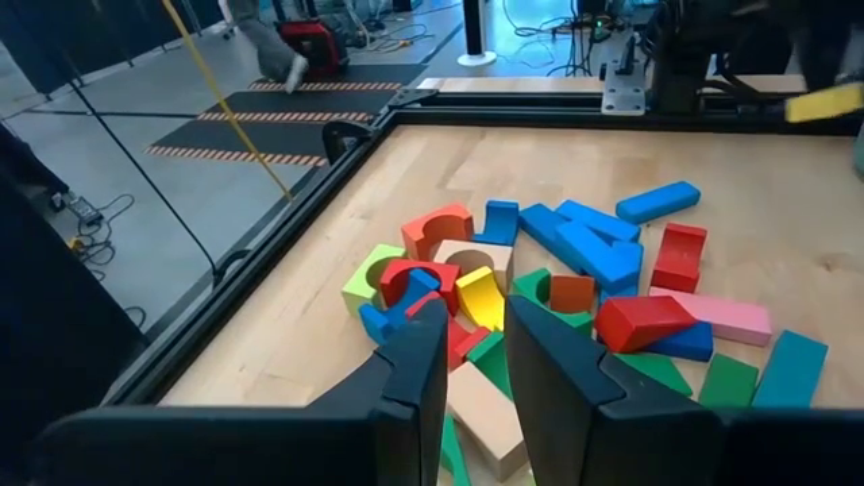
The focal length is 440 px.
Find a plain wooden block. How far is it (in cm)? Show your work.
Pixel: (473, 255)
Opposite edges: (443, 241), (512, 272)
Size in pixels = sqrt((512 - 443)**2 + (272 - 241)**2) = 76 px
Actual size ~ 6.5 cm
Depth = focal length * actual size / size in pixels = 440 * 6.5 / 76 = 37.6 cm
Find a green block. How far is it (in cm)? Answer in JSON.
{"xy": [731, 377], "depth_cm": 26.4}
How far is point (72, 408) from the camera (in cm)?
122.4
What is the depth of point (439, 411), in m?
0.085
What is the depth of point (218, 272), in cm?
133.5
